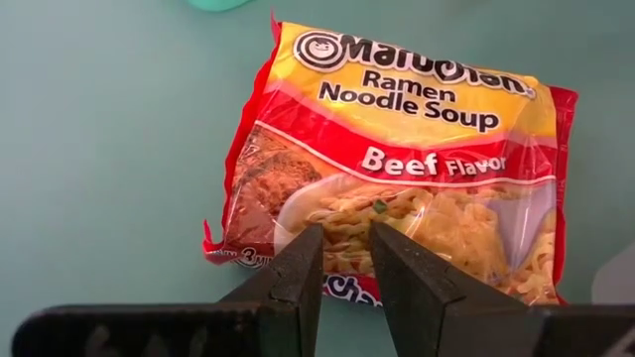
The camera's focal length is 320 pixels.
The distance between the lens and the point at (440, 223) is 10 cm.
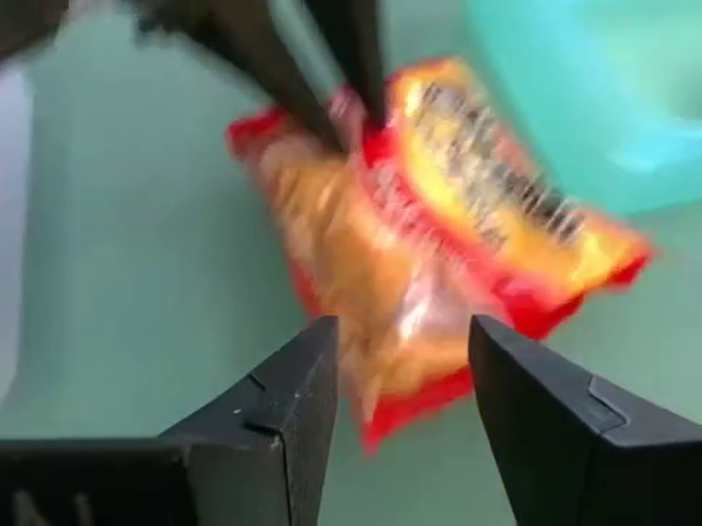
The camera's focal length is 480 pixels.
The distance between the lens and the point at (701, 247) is 21 cm.
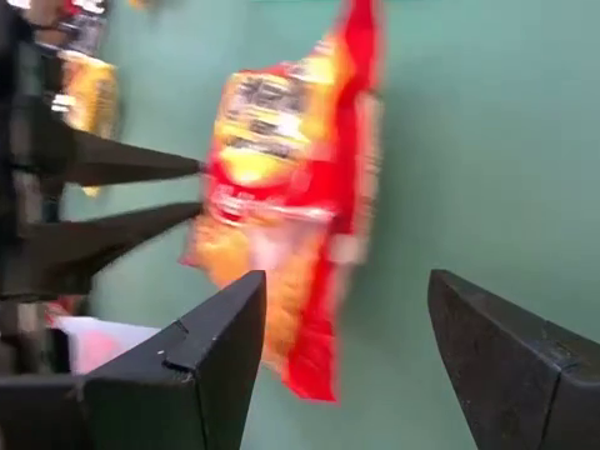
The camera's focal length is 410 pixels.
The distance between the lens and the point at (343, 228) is 14 cm.
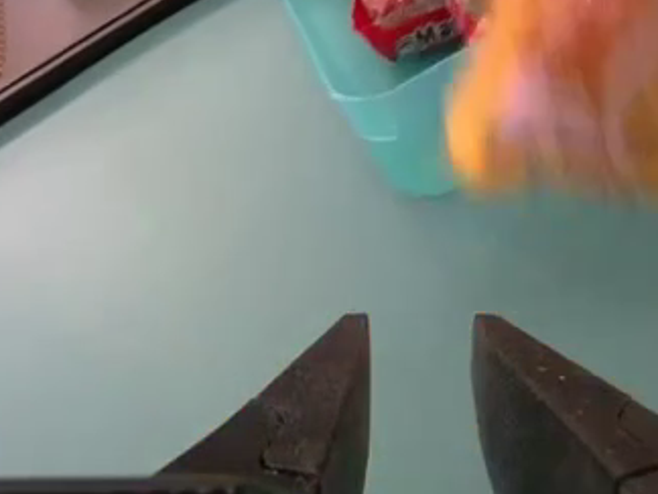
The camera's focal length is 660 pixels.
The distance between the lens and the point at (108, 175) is 36 cm.
